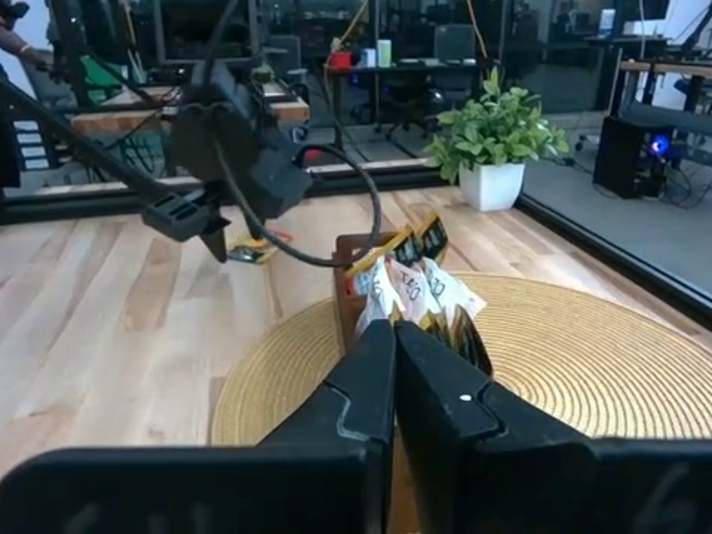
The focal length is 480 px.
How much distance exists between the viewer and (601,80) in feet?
12.714

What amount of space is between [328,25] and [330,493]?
3.739m

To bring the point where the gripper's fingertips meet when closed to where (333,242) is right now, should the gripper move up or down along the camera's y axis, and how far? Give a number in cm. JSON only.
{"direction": "up", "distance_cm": 4.9}

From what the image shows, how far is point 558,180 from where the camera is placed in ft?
11.440

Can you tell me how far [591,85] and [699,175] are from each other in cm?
116.7

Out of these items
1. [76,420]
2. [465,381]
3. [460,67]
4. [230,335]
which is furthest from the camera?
[460,67]

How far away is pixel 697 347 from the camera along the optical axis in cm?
36.8

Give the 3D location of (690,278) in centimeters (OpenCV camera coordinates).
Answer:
(146.2, 4.9, 208.4)

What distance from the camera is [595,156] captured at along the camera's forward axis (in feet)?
12.029

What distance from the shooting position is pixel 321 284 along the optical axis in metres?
0.487

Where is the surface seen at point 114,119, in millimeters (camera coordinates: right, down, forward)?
(-630, -385, 1251)

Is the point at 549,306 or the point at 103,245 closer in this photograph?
the point at 549,306

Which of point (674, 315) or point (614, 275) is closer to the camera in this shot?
point (674, 315)

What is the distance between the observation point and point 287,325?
0.415 meters

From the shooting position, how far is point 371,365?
0.081 m

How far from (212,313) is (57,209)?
404 millimetres

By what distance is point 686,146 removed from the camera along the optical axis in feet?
9.888

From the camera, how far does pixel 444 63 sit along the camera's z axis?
11.711 feet

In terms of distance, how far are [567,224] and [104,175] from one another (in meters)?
0.654

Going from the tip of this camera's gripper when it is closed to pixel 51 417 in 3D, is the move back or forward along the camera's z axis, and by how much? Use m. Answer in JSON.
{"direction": "forward", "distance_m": 0.211}

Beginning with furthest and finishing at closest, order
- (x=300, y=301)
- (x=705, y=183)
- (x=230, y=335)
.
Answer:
(x=705, y=183) > (x=300, y=301) > (x=230, y=335)

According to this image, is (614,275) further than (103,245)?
No

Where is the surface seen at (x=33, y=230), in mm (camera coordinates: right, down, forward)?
(-439, -49, 651)

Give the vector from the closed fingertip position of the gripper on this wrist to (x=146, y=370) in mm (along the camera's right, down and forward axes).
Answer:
(-171, 60, 256)

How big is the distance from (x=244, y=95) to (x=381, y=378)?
338mm

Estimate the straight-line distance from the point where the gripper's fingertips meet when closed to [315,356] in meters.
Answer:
0.273

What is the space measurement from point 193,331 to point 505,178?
1.490 ft
